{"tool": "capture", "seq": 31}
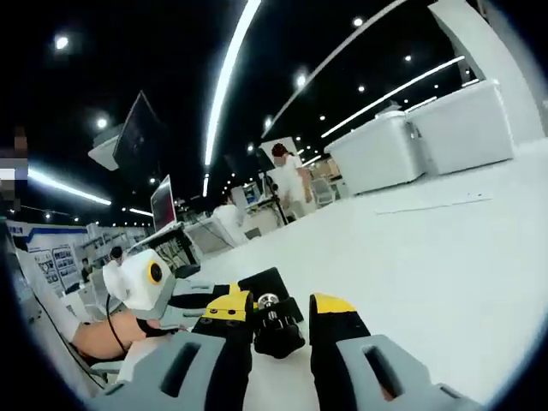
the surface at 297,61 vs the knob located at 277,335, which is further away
The surface at 297,61.
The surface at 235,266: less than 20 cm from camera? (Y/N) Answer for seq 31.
N.
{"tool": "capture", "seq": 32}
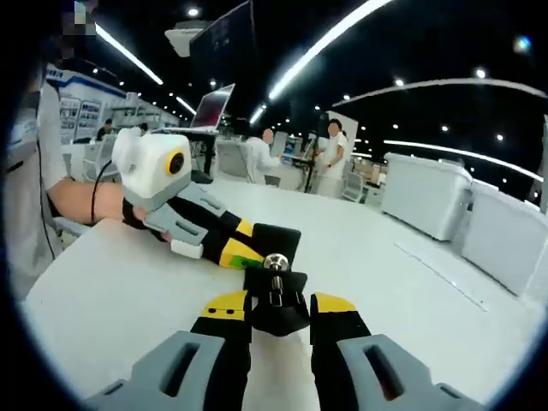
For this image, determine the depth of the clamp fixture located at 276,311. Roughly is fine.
About 9 cm.
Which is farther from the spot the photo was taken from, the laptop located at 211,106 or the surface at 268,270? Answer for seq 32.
The laptop located at 211,106.
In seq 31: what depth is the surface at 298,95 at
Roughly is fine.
About 349 cm.
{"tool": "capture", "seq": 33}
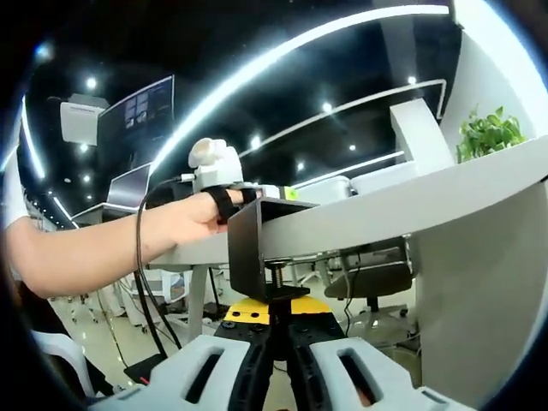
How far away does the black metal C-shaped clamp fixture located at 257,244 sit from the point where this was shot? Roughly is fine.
About 9 cm.
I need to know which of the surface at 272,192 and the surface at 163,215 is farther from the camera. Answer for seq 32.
The surface at 272,192.
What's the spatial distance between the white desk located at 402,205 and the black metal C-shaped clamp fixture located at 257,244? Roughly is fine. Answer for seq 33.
About 7 cm.
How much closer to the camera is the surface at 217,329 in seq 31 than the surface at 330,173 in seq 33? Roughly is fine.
530 cm.
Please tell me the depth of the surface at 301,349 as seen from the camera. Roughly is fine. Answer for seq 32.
About 10 cm.
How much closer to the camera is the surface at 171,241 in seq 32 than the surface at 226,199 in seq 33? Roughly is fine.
8 cm.
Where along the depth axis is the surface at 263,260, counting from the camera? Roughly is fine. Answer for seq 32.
About 16 cm.
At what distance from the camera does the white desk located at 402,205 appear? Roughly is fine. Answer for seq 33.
About 7 cm.
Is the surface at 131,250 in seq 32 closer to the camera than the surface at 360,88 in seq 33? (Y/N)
Y.
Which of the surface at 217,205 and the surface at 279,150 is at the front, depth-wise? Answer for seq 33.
The surface at 217,205.
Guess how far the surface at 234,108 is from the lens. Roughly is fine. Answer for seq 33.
About 275 cm.
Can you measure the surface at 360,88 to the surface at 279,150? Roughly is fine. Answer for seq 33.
About 233 cm.
